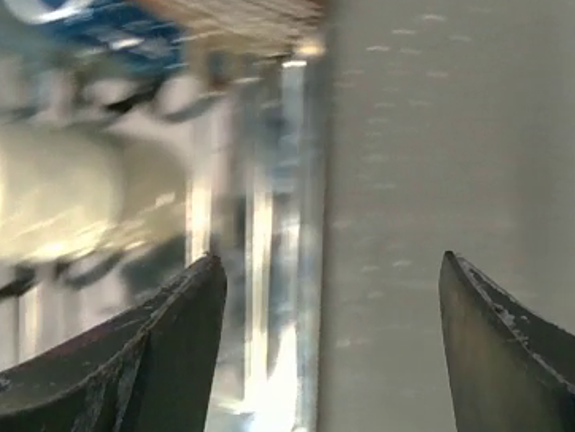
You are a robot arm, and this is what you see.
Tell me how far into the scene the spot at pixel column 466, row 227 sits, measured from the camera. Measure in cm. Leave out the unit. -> 29.7
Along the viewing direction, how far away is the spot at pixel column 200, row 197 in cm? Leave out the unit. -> 38.0
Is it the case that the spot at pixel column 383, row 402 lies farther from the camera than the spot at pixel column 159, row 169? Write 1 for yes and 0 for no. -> 0
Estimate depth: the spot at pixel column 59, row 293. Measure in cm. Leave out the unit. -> 44.4
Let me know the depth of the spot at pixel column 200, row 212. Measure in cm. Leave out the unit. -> 38.0
